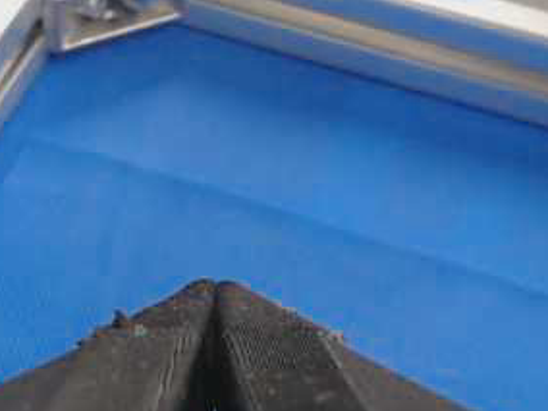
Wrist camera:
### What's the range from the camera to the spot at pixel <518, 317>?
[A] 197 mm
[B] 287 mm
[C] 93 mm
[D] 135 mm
[B] 287 mm

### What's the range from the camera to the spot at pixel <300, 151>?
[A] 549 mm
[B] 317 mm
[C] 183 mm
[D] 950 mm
[B] 317 mm

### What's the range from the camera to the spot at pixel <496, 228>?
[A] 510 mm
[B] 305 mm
[B] 305 mm

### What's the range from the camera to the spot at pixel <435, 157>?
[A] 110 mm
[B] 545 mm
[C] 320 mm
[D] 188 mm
[C] 320 mm

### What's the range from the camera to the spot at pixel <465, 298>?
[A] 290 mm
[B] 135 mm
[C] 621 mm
[A] 290 mm

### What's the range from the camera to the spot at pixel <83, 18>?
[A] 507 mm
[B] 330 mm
[B] 330 mm

